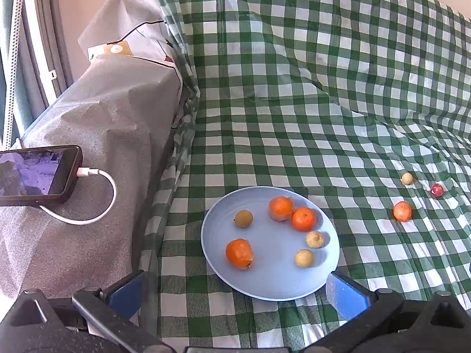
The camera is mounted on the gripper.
[request] In a depth map coloured red for near and blue for far, would the tan fruit at (305, 257) be bluer than the phone?
A: no B: yes
[reply] B
[request] Suppose the phone leans over sideways onto the tan fruit at (305, 257). Which side of the phone should be propped, left or right, camera's view?
A: left B: right
[reply] B
[request] Approaching the tan fruit at (305, 257) to sweep it over to the phone: come at it from the left or right, in camera terms?
A: left B: right
[reply] B
[request] If pixels are streamed from the bottom row upward, does the phone arrive after the tan fruit at (305, 257)?
A: no B: yes
[reply] B
